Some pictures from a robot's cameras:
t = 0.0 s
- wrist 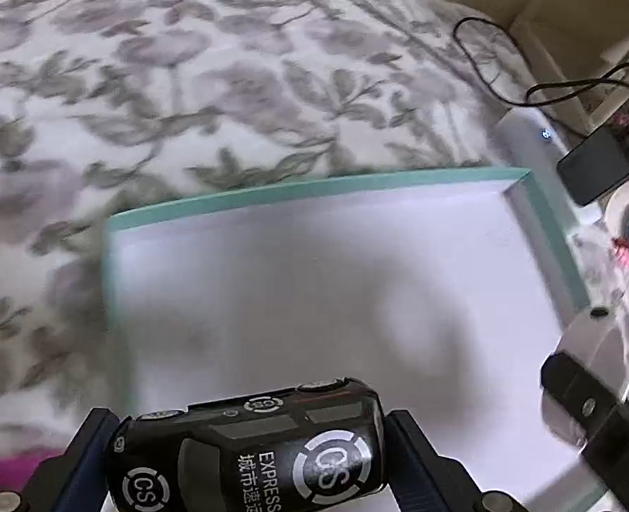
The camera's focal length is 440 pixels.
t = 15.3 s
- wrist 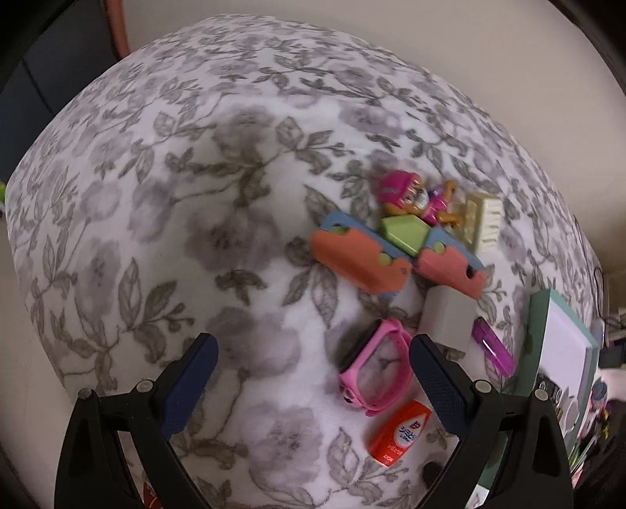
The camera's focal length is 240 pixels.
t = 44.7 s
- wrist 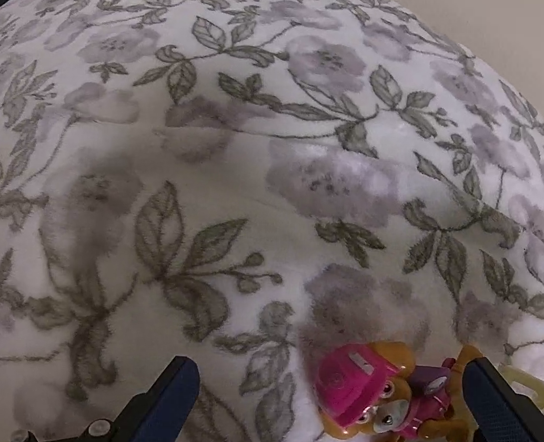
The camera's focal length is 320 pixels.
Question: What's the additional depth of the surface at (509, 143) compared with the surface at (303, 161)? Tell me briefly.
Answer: The surface at (509, 143) sits 2.2 in further back.

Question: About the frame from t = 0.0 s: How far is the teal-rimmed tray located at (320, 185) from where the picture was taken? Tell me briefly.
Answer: Roughly 9.2 in from the viewpoint.

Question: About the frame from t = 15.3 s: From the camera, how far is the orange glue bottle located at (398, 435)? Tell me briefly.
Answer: That's 5.1 in.

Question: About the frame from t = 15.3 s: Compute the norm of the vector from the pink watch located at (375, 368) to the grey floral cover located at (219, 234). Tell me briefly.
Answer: Best guess: 5.9 in.

